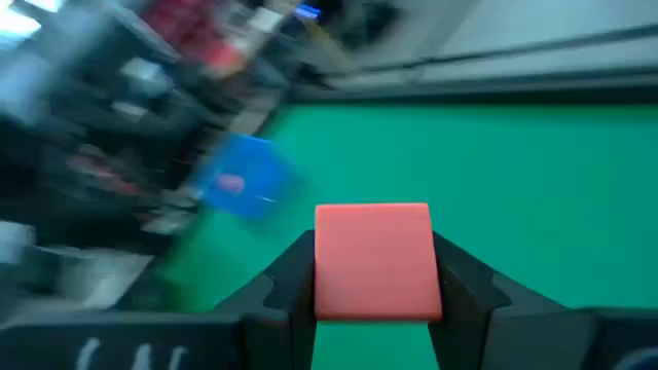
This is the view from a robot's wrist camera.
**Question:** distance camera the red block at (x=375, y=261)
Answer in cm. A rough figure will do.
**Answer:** I'd say 8cm.

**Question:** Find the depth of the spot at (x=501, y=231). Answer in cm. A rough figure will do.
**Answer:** Looks like 22cm.

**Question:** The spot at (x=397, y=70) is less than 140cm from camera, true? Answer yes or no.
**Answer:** no

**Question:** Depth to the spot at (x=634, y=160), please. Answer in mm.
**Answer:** 188mm, roughly.

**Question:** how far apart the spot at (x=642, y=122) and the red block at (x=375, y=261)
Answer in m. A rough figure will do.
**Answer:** Roughly 0.22m in a straight line.

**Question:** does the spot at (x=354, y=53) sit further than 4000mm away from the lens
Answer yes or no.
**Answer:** no

